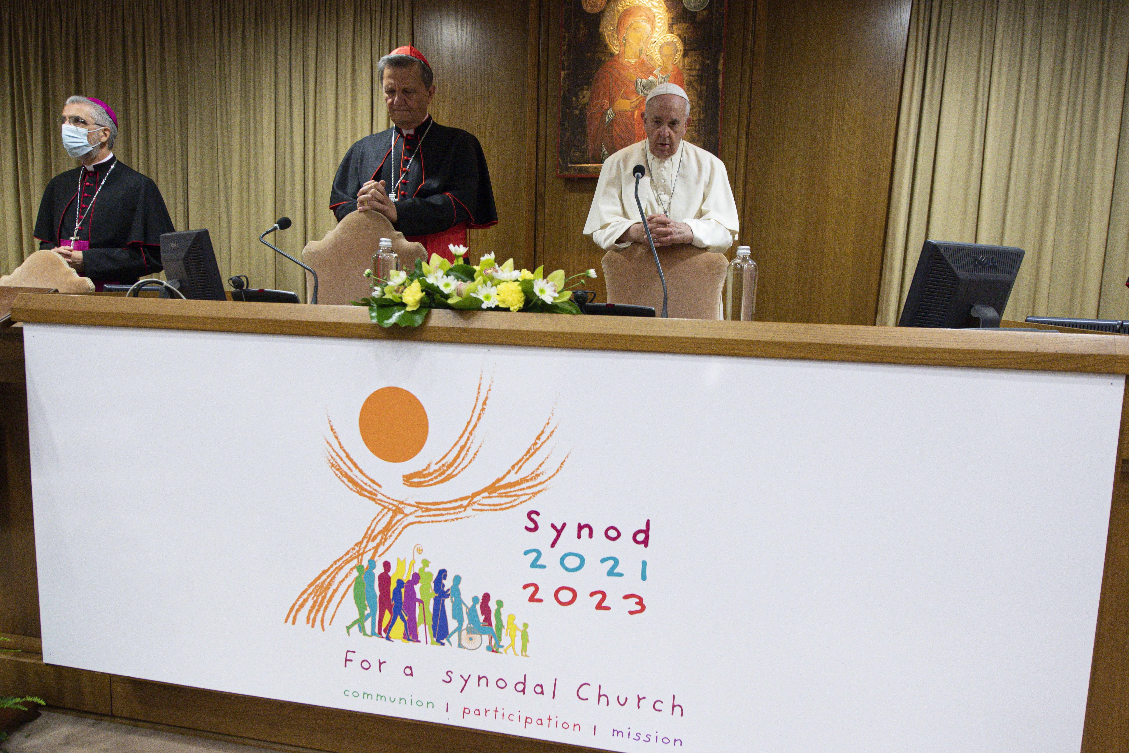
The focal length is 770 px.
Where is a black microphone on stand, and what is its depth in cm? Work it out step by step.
Pixel: (647, 229)
Edges: (635, 166), (665, 316)
Apparent size = sqrt((665 - 635)^2 + (316 - 166)^2) = 153 px
Actual size ≈ 45.7 cm
Distance = focal length * actual size / apparent size = 770 * 45.7 / 153 = 230.0 cm
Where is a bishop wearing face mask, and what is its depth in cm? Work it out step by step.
Pixel: (101, 202)
Edges: (76, 96), (123, 283)
Apparent size = sqrt((123 - 76)^2 + (283 - 96)^2) = 193 px
Actual size ≈ 87.6 cm
Distance = focal length * actual size / apparent size = 770 * 87.6 / 193 = 349.5 cm
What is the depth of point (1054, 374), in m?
1.420
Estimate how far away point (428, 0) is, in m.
4.629
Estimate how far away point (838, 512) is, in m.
1.487
